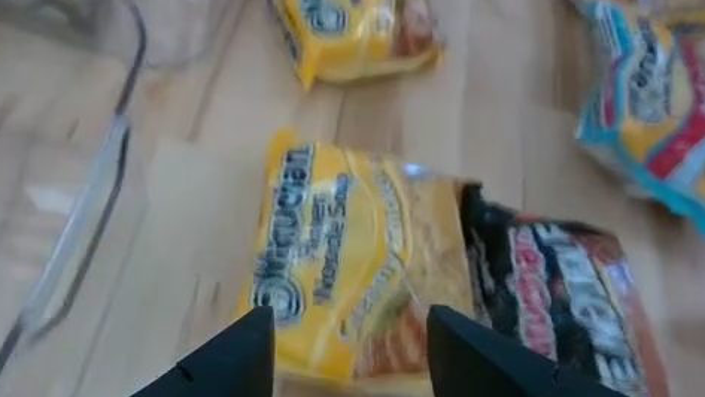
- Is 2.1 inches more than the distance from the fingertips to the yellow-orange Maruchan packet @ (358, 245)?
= No.
